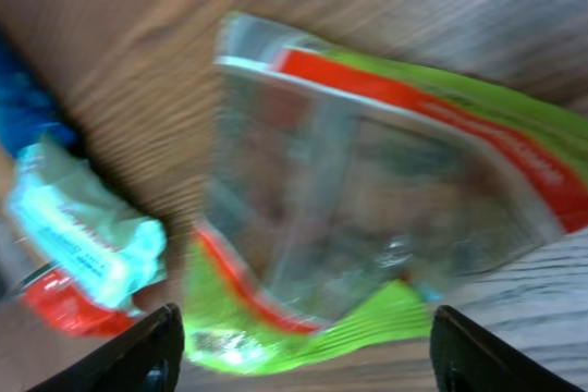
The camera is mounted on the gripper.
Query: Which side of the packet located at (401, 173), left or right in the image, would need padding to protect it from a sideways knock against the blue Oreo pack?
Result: left
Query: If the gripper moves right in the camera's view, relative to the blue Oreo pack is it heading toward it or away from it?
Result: away from it
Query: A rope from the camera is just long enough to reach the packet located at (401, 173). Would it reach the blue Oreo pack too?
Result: no
